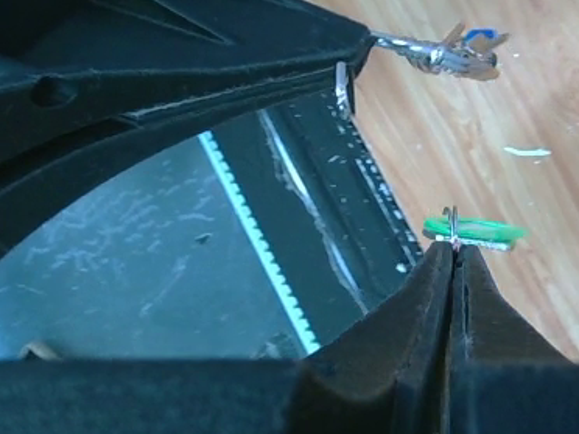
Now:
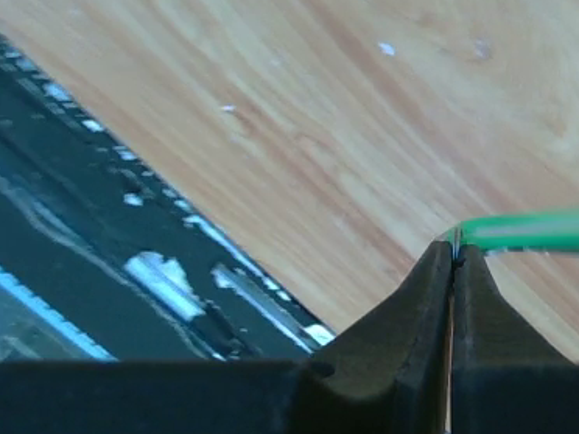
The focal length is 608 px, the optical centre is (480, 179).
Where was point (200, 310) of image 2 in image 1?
hidden
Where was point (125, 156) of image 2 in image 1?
[409, 238]
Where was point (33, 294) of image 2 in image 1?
[302, 316]
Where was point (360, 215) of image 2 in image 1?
[552, 315]
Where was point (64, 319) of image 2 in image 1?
[313, 341]
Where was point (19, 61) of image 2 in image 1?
[370, 166]
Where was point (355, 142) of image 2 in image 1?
[565, 264]
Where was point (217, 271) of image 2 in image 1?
hidden
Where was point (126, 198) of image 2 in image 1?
[397, 266]
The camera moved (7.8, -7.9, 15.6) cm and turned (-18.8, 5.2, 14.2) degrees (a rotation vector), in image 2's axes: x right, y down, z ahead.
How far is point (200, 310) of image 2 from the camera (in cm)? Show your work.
Match in image 1: hidden, so can't triangulate
Estimated depth ≈ 34.3 cm
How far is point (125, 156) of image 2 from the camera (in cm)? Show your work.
Match in image 1: (409, 238)
Lens distortion: small
Corrected for the turn = (409, 238) rotated by (18.8, -5.2, -14.2) degrees = (343, 61)
Parallax in x = 343 - 125 = 218 px
Pixels from centre = 343 - 480 = -137 px
Depth = (focal length · move right - pixels from centre · move ahead) / parallax = (608 · 7.8 - (-137) · 15.6) / 218 = (4742.4 - (-2137.2)) / 218 = 6879.6 / 218 = 31.6 cm
